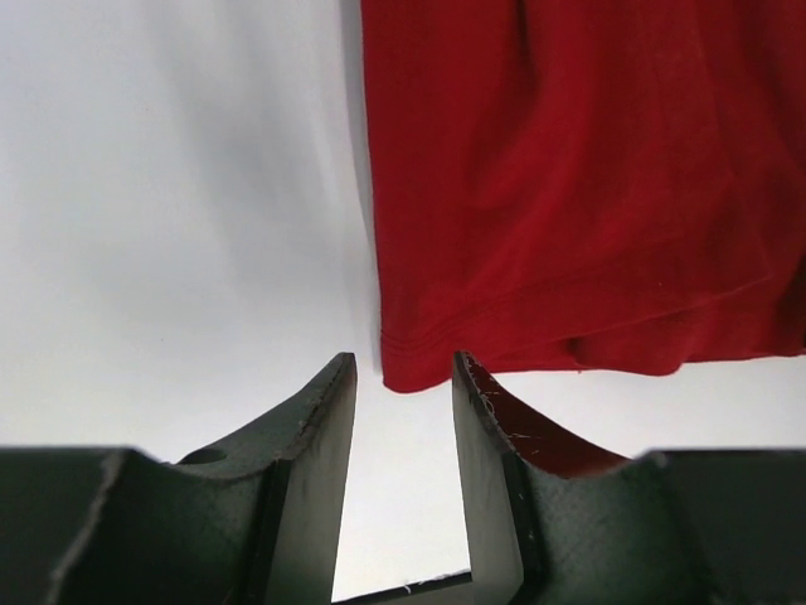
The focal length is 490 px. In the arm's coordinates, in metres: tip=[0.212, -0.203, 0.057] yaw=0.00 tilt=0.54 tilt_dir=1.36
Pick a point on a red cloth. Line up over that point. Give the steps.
Red cloth: at (588, 163)
Going straight down, the gripper lands at: (388, 311)
Gap right in the image ≈ 0.072 m
Gap up in the image ≈ 0.053 m
Image right, in the arm's axes = (cos(yaw), sin(yaw)) = (cos(0.00), sin(0.00)) = (1.000, 0.000)
Image up, in the arm's axes = (-sin(yaw), cos(yaw)) = (0.000, 1.000)
Move = gap right × image right + gap up × image up = 0.072 × (1.000, 0.000) + 0.053 × (0.000, 1.000) = (0.072, 0.053) m
Goal = tip + move = (0.212, -0.203) + (0.072, 0.053) = (0.284, -0.150) m
Length of the move = √(0.072² + 0.053²) = 0.089 m
Lined up before the move (within 0.02 m)? 0.089 ≥ 0.02, so no
